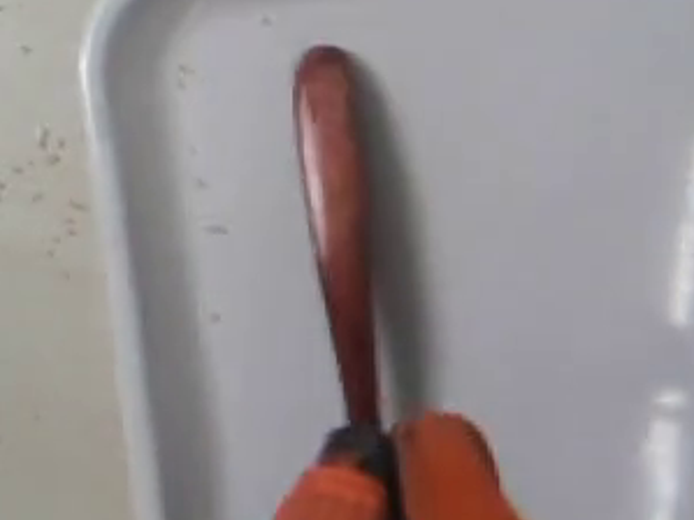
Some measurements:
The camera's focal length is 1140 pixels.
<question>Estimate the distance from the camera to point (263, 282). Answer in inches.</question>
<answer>The camera depth at point (263, 282) is 10.5 inches.</answer>
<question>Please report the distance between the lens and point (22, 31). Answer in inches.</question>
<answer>The image puts point (22, 31) at a depth of 10.8 inches.</answer>
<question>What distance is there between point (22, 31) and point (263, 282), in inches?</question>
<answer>A string stretched from point (22, 31) to point (263, 282) would measure 3.3 inches.</answer>
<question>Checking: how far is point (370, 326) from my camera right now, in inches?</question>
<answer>Relative to the camera, point (370, 326) sits at a depth of 10.1 inches.</answer>
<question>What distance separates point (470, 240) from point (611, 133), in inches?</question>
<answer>Straight-line distance, point (470, 240) to point (611, 133): 1.5 inches.</answer>
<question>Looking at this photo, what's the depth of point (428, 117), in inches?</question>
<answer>Point (428, 117) is at a depth of 10.1 inches.</answer>
